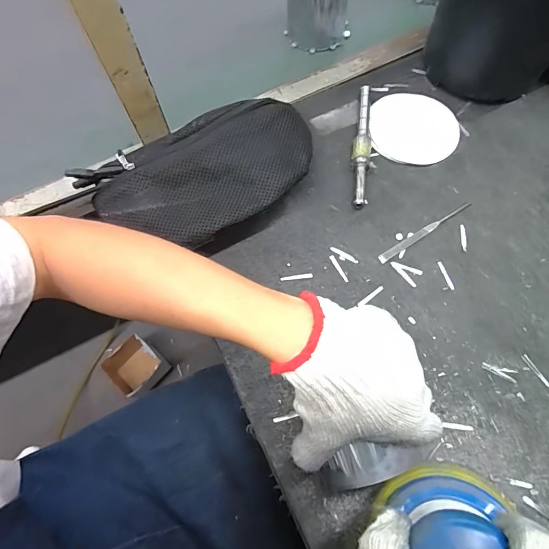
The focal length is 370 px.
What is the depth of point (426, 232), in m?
0.439
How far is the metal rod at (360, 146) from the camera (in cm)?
48.1
